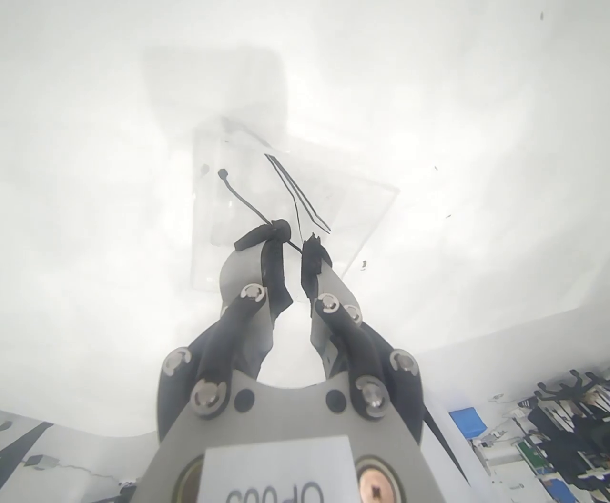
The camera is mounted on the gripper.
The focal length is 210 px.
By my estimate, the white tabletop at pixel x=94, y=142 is 119 millimeters from the camera.
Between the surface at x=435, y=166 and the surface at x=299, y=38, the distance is 115 millimeters.
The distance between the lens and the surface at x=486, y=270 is 217 millimeters.
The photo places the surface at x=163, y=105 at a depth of 113 millimeters.
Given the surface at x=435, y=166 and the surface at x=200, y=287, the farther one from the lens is the surface at x=200, y=287.
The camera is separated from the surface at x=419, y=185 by 155 millimeters.
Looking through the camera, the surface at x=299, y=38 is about 104 millimeters away.
